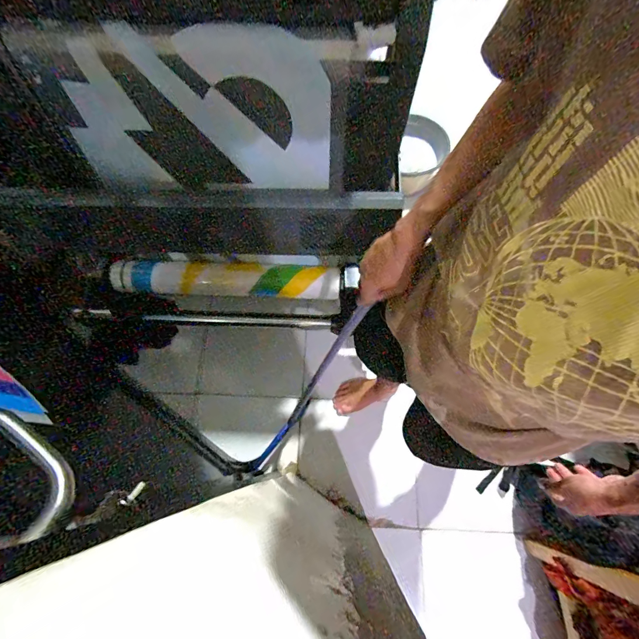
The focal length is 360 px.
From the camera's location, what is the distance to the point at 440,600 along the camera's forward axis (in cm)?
116.0

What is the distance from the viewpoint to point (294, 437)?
123.2cm

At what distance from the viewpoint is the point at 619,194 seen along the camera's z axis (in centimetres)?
19.9

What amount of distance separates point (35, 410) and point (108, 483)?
590mm

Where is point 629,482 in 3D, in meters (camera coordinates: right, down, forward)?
(0.413, 0.217, 0.479)

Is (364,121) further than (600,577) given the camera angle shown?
No

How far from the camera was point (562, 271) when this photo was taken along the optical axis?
254 millimetres

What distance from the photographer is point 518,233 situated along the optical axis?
0.901 ft

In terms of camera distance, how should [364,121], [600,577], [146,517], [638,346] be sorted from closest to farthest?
[638,346]
[364,121]
[600,577]
[146,517]

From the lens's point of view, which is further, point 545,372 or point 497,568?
point 497,568

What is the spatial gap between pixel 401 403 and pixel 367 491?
313mm

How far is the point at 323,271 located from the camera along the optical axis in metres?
0.949

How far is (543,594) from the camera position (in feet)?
3.324

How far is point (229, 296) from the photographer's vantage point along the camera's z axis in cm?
103.1

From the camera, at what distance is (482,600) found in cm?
115.7

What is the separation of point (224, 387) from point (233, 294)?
1.385 feet

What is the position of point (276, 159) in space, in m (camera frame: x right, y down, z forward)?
(-0.090, -0.335, 0.747)

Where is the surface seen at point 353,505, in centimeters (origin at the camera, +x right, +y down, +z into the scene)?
(11.1, 60.0, 117.2)

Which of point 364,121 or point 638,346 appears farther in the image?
point 364,121

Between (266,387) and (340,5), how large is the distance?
1085mm

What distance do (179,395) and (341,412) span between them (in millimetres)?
558

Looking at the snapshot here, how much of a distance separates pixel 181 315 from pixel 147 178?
45.7 cm

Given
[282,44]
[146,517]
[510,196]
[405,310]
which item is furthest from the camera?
[146,517]
